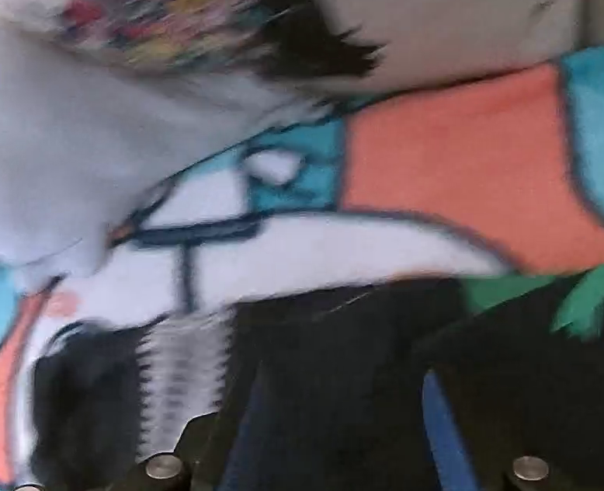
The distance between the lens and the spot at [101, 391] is 21 centimeters.
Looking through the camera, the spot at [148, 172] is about 29 centimeters away.
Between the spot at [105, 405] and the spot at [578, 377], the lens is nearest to the spot at [578, 377].
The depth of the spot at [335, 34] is 20 centimeters.
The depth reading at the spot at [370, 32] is 20 centimeters.
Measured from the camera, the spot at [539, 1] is 19 centimeters away.
